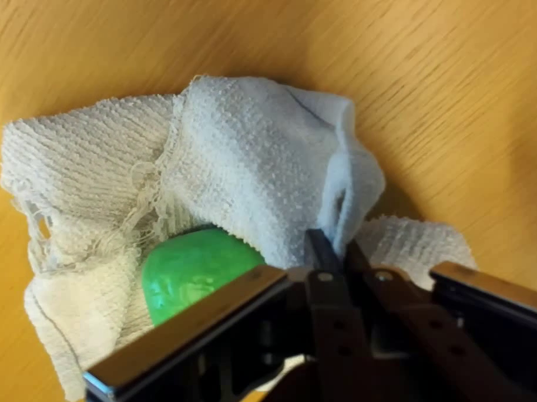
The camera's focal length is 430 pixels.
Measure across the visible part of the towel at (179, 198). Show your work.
Actual size ~ 20.8 cm
Edge pixels: (31, 267), (353, 119)
Apparent size = sqrt((353 - 31)**2 + (267 - 119)**2) = 354 px
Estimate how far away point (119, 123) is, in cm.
23.9
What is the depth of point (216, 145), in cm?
22.4
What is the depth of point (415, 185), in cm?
26.5
